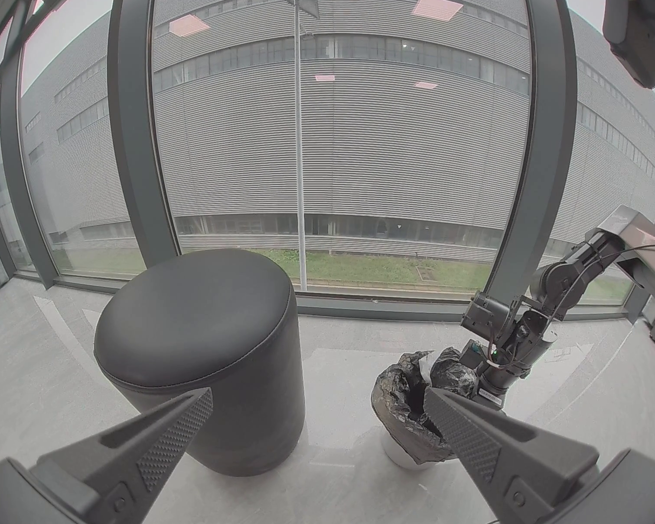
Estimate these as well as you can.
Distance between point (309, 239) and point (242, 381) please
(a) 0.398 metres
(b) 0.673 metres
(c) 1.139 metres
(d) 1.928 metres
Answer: b
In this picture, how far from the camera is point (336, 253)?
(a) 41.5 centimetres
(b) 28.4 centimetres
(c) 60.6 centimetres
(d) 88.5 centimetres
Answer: d
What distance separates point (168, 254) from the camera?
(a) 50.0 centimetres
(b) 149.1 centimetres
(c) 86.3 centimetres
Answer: c
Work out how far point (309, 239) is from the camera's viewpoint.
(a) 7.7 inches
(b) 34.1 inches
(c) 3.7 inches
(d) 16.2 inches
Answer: b
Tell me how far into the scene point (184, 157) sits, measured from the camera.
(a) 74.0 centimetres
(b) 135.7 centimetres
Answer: a
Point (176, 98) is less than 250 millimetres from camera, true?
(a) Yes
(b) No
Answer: b
